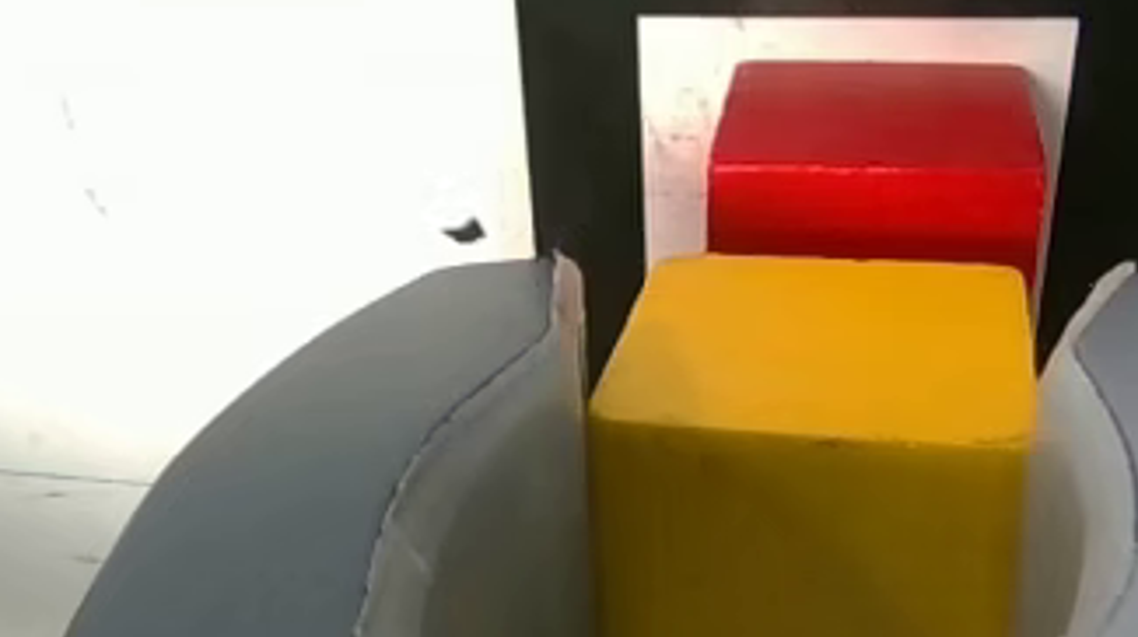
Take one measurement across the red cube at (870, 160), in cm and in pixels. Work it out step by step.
Actual span: about 4.1 cm
Endpoints: (715, 140), (1051, 184)
Span in the image = sqrt((1051 - 715)^2 + (184 - 140)^2) = 339 px
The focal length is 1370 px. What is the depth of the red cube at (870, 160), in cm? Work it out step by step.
Depth = focal length * actual span / span in the image = 1370 * 4.1 / 339 = 16.6 cm
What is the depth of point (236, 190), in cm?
22.7
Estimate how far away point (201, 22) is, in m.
0.21
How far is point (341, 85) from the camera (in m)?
0.21
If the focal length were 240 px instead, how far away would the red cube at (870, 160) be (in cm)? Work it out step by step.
Depth = focal length * actual span / span in the image = 240 * 4.1 / 339 = 2.9 cm
